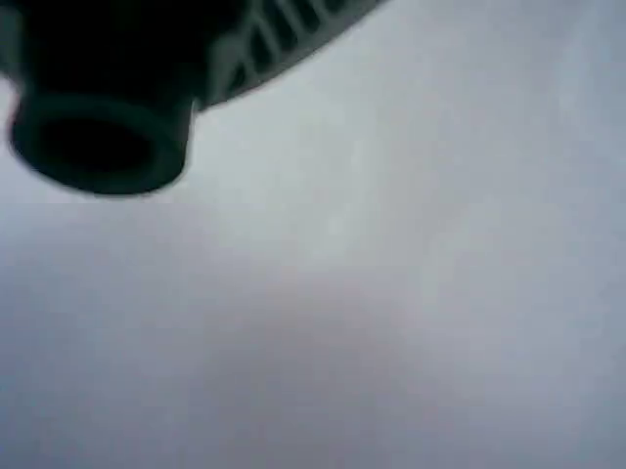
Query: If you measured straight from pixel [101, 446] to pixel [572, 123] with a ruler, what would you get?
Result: Roughly 23.9 centimetres.
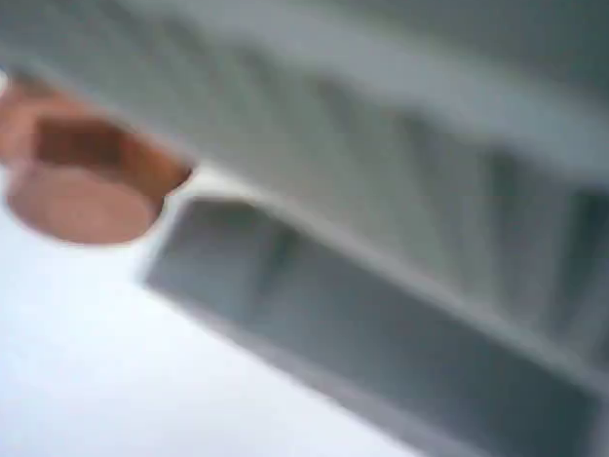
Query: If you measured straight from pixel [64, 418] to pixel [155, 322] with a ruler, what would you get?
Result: Roughly 6.2 centimetres.
